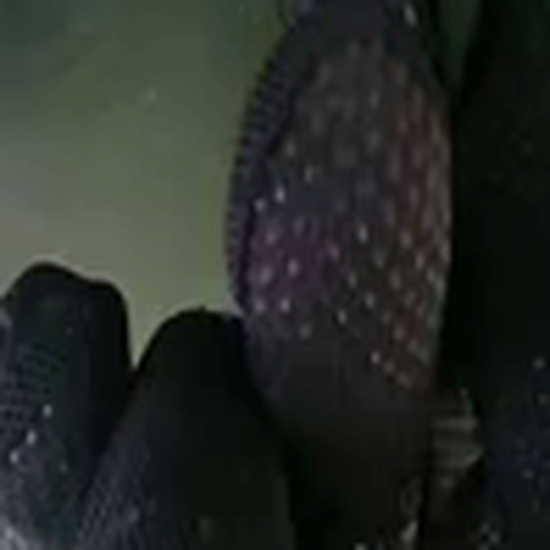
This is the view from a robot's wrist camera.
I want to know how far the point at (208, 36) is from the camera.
0.110 m

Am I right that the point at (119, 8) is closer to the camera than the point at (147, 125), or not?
Yes

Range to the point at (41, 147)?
0.119 m

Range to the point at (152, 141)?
0.127 m

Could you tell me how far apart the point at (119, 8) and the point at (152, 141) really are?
0.027 m

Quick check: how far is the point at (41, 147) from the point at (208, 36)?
0.035 m

